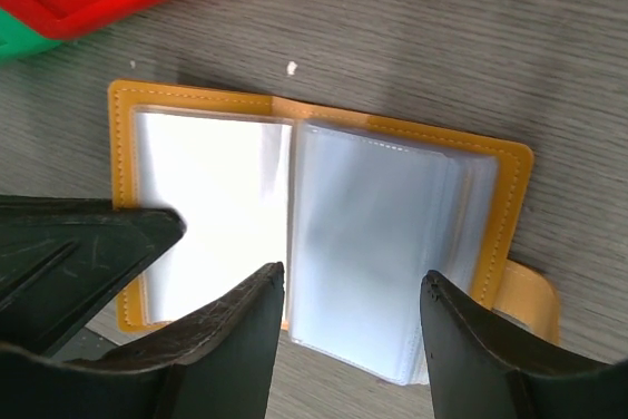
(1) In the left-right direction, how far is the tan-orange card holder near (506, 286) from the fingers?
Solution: 56 mm to the right
